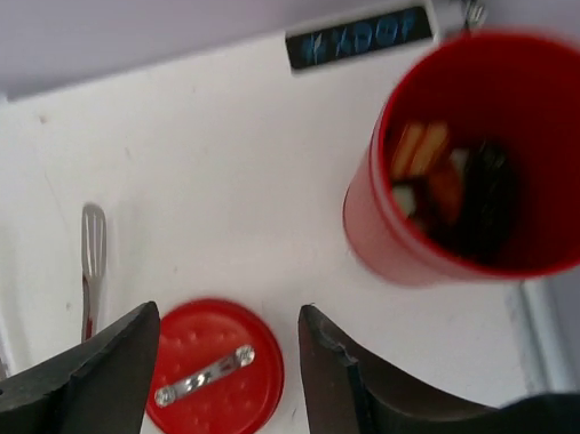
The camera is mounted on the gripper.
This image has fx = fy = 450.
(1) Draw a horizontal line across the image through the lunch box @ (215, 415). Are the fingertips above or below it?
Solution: Above.
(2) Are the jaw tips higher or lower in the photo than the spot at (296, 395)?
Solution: Higher.
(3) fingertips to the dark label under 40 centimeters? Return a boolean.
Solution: True
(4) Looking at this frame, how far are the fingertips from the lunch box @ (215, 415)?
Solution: Approx. 19.0 centimeters.
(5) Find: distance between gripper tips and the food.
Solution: Approx. 19.4 centimeters.
